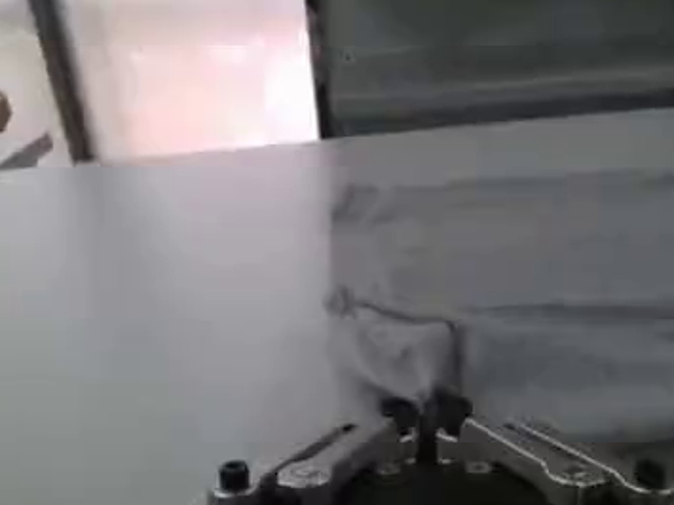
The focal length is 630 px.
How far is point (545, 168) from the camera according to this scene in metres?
0.527

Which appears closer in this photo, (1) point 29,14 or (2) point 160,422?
(2) point 160,422

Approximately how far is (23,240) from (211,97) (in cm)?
132.1

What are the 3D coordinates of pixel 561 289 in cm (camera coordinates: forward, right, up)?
(33.6, 12.3, -2.0)

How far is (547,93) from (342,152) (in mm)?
715

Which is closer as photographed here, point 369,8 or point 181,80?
point 369,8

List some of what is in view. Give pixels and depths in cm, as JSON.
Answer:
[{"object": "shirt", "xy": [629, 316], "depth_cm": 30.3}]

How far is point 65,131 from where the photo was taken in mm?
1794

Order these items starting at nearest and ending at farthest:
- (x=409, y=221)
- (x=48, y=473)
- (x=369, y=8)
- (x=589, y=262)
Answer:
(x=48, y=473) < (x=589, y=262) < (x=409, y=221) < (x=369, y=8)

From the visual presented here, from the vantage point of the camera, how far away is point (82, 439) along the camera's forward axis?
27.3 centimetres

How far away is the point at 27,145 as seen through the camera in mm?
779

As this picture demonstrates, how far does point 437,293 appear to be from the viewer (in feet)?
1.138

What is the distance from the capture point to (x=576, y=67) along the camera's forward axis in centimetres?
126.2

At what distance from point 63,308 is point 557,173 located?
0.379 m

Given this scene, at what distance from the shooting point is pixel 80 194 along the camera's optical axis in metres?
0.580

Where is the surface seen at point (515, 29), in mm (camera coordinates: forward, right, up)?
(1493, 436, 543)

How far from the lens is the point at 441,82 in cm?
122.1

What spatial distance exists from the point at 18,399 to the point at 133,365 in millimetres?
53
